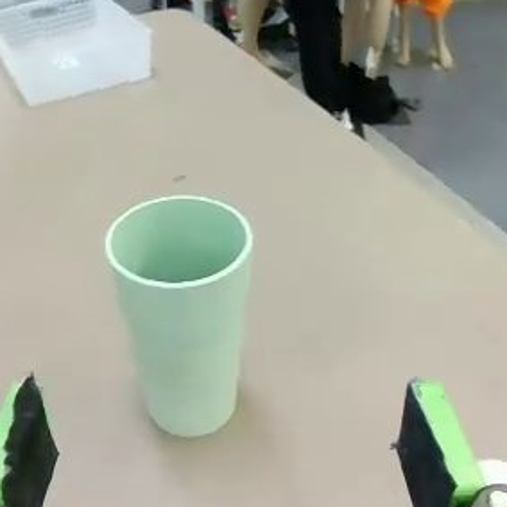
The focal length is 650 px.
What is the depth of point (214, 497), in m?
0.408
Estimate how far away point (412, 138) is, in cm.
245.2
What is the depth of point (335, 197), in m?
0.691
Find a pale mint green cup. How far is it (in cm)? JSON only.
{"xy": [181, 310], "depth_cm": 36.1}
